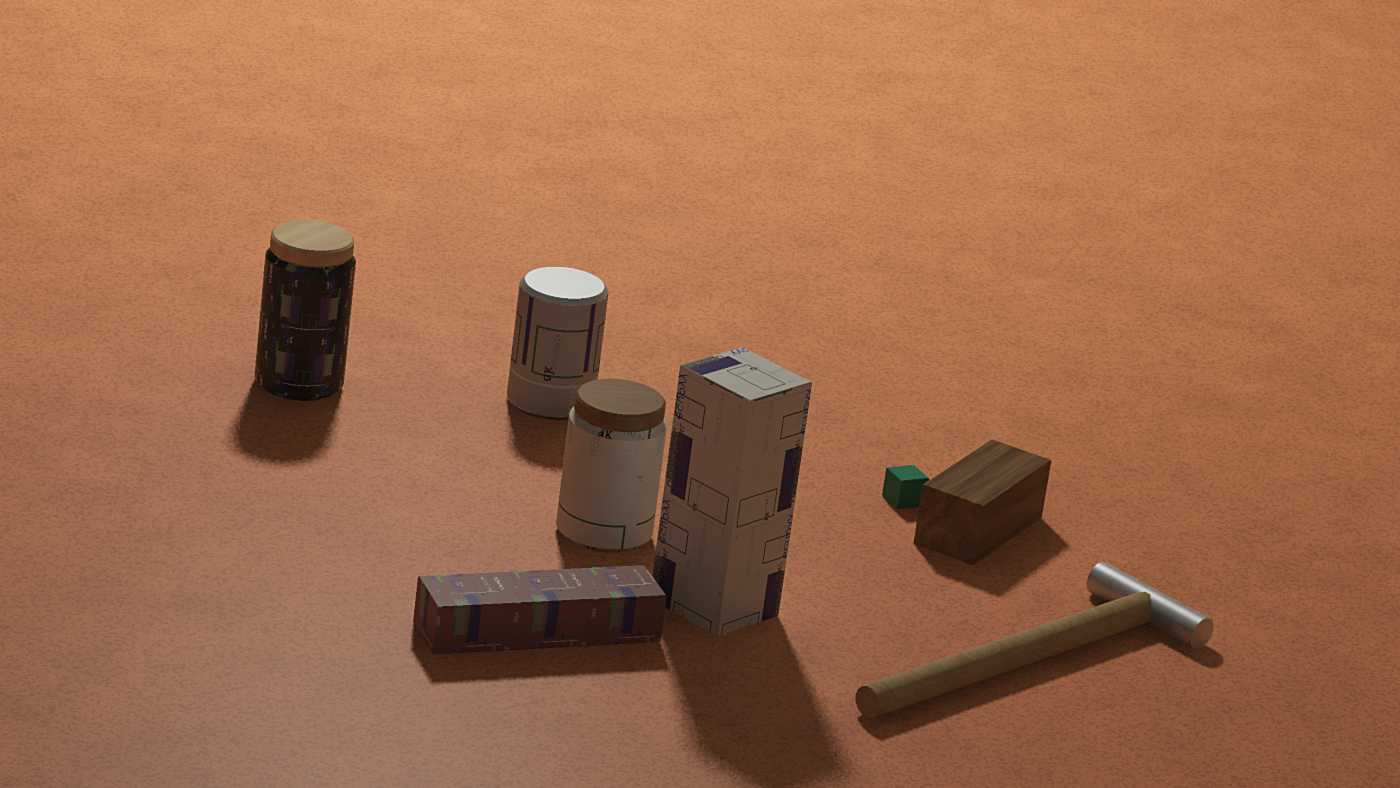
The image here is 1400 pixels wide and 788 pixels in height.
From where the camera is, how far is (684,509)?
342.3 cm

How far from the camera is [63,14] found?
4503 millimetres

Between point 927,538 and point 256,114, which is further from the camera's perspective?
point 256,114

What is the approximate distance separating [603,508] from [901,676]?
30.4 cm

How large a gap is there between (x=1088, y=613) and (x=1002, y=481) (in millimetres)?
180

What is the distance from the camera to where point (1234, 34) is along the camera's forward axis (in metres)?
4.898

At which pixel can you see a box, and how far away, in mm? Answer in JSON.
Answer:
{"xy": [730, 489], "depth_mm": 3383}

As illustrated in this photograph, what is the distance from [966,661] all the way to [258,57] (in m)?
1.353

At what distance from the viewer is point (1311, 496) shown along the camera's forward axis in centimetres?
380.3

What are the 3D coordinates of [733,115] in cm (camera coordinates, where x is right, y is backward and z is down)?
(3.3, -447.5, -27.5)

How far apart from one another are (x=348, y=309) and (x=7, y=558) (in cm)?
43.5

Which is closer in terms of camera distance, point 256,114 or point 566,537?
point 566,537

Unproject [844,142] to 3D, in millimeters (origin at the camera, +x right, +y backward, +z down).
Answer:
(142, -4443, -247)

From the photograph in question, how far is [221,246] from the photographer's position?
13.150 feet

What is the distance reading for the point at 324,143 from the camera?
4268 mm

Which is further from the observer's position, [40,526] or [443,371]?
[443,371]

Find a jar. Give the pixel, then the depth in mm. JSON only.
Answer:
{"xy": [612, 465], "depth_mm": 3502}

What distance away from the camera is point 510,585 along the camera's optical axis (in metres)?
3.376

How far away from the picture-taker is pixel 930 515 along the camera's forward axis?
3.606 metres
